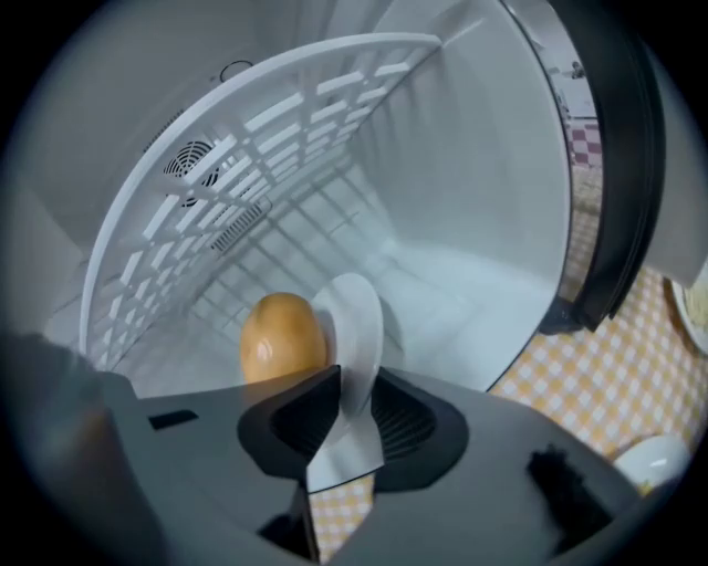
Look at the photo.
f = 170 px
Prompt: Find the distance between the spot at <437, 279> and the camera. (in cm)
Response: 15.9 centimetres

Prompt: Tell me the distance from the viewpoint to the spot at <310, 342>. (in cm)
Response: 11.2 centimetres

Prompt: What's the depth to the spot at <420, 339> (cm)?
Response: 12.7 centimetres

Prompt: Checking: how far is the spot at <407, 157> from my camera right now (cm)?
Response: 12.5 centimetres

Prompt: Is it the case that the spot at <228, 200> is closer to the camera than the spot at <347, 144>? Return a boolean.
Response: true

Prompt: the depth at the spot at <328, 197> (cm)?
Response: 19.9 centimetres

